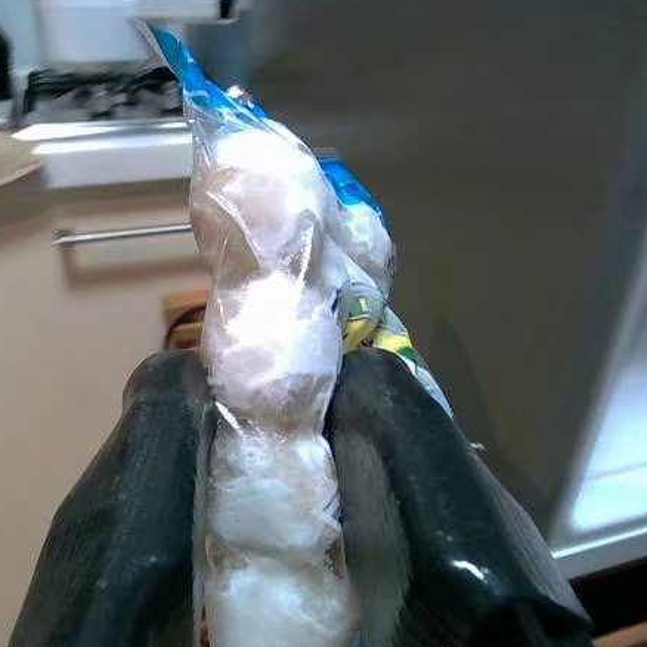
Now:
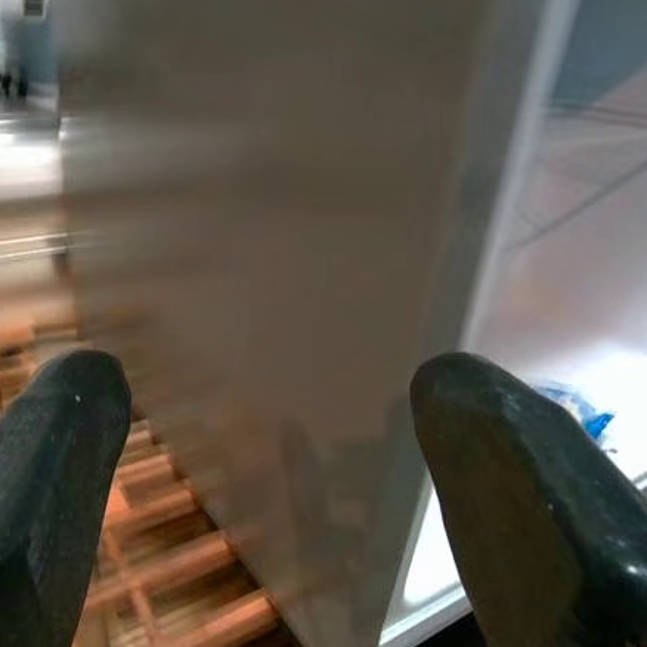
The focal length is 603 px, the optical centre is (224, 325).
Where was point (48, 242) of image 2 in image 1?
hidden
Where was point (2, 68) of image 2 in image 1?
hidden
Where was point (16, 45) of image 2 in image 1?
[203, 49]
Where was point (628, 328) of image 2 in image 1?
out of view
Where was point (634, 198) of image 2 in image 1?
out of view
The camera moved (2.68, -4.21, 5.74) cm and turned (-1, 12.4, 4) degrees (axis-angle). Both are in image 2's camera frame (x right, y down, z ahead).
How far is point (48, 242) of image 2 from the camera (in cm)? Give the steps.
In image 1: hidden, so can't triangulate
Depth ≈ 58.1 cm
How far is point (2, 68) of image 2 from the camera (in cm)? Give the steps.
In image 1: hidden, so can't triangulate
Depth ≈ 81.3 cm
